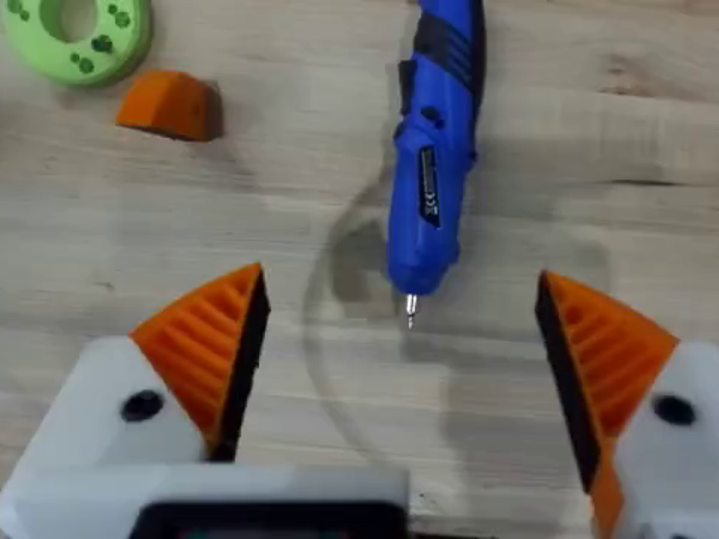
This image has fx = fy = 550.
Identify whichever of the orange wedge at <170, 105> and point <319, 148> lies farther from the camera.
point <319, 148>
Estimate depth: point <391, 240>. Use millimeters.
351 millimeters
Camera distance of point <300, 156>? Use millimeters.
383 millimeters
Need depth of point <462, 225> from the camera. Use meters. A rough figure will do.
0.38 meters
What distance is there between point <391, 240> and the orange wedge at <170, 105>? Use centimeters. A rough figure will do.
15 centimeters
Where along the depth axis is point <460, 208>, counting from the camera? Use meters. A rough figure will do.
0.35 meters
